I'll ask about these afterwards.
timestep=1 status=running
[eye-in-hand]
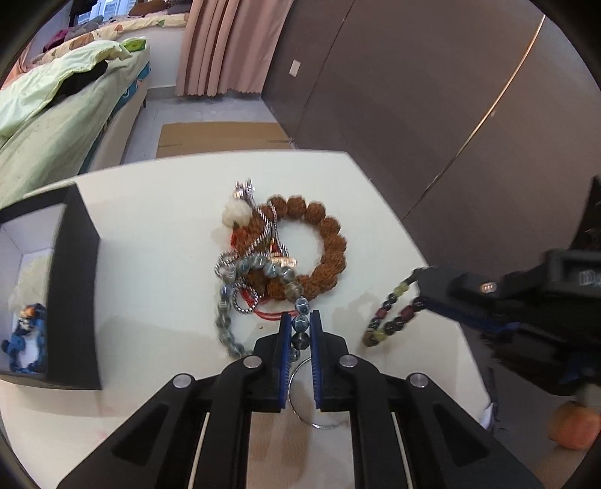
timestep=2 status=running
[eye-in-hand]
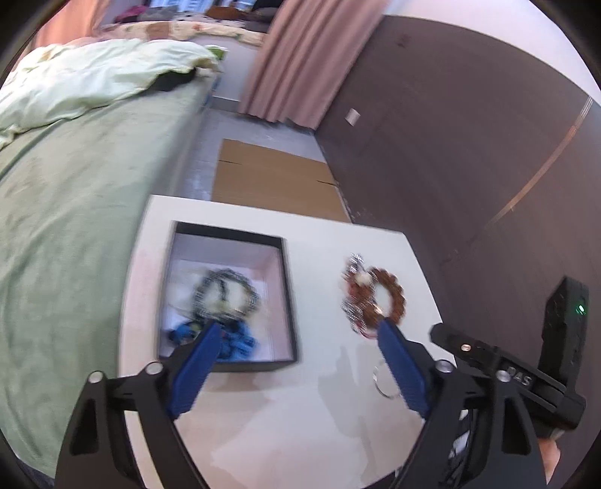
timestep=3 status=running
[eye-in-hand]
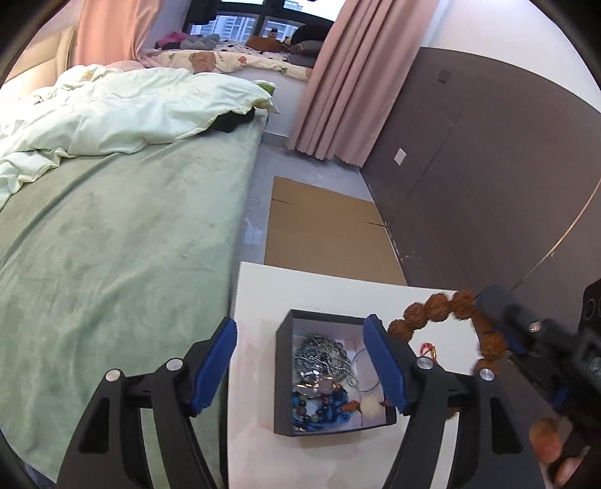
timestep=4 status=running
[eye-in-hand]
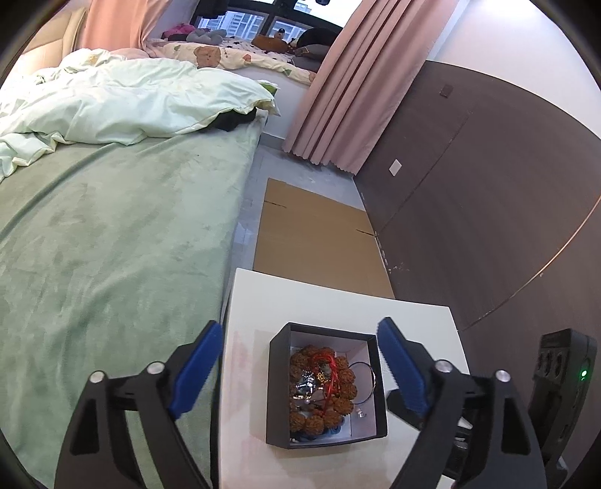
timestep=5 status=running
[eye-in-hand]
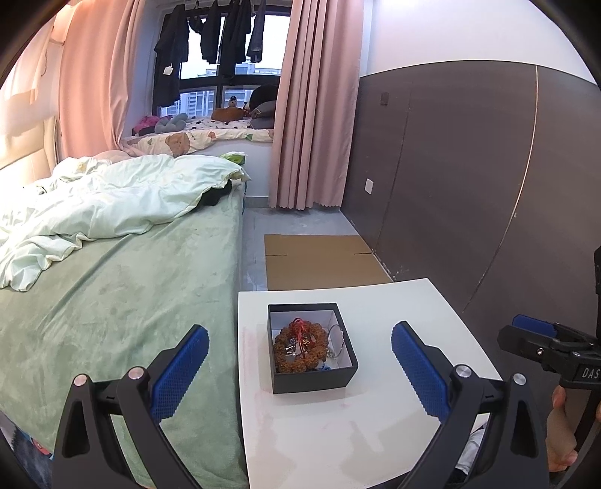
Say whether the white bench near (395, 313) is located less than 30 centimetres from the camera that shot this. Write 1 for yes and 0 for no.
0
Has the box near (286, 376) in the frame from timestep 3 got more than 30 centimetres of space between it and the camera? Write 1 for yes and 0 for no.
0
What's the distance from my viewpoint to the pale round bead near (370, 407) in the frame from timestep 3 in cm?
~20.2 centimetres
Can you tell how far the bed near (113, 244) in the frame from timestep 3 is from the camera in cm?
~24.5 centimetres
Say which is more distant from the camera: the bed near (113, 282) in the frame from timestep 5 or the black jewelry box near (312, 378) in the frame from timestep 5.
The bed
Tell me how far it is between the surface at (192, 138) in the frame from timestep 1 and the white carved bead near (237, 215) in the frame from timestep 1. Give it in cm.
~108.1 centimetres
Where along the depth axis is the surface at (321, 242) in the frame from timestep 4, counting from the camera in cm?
~113.2 centimetres
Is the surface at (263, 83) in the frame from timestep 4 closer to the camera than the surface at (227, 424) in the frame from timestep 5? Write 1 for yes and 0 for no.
0
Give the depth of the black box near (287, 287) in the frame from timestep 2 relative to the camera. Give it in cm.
~19.9 centimetres
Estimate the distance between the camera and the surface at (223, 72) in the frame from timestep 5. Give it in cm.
~150.5 centimetres
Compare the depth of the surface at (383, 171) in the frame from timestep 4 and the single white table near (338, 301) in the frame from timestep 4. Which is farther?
The surface at (383, 171) in the frame from timestep 4
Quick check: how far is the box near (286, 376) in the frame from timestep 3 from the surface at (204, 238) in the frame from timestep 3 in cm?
~22.2 centimetres
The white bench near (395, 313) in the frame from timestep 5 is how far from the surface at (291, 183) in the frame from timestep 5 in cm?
~146.8 centimetres
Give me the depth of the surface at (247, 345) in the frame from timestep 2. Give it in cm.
~19.2 centimetres
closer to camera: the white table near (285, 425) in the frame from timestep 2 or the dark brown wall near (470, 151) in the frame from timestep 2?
The white table
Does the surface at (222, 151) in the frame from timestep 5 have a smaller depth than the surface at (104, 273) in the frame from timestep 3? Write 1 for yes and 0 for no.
0
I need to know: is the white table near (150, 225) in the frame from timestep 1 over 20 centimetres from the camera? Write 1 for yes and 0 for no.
0
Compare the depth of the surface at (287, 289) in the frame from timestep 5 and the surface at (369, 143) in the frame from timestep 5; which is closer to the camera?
The surface at (287, 289) in the frame from timestep 5
